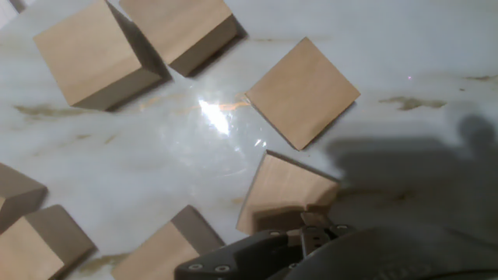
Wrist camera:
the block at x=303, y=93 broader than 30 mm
yes
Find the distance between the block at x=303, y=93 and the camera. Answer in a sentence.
The block at x=303, y=93 sits 0.252 m from the camera.
